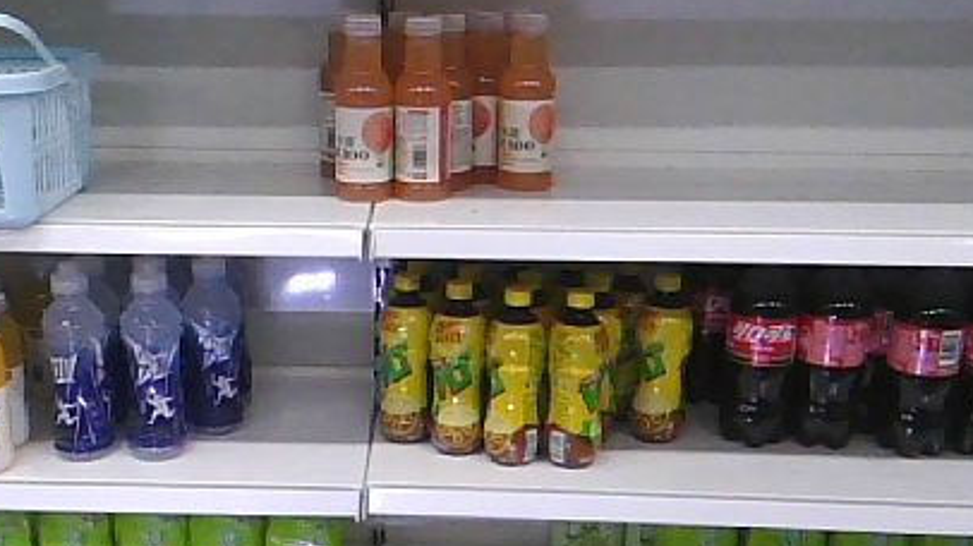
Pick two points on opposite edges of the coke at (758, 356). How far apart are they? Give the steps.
Physical span: about 7.2 cm
Edges: (727, 354), (791, 360)
Span in pixels = sqrt((791 - 727)^2 + (360 - 354)^2) = 64 px
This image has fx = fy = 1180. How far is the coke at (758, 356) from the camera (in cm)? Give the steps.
Depth = focal length * physical span / span in pixels = 1180 * 7.2 / 64 = 132.8 cm
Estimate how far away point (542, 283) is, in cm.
134.7
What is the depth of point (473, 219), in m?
1.237
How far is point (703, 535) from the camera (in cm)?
148.1
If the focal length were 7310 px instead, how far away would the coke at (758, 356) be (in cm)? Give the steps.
Depth = focal length * physical span / span in pixels = 7310 * 7.2 / 64 = 822.4 cm
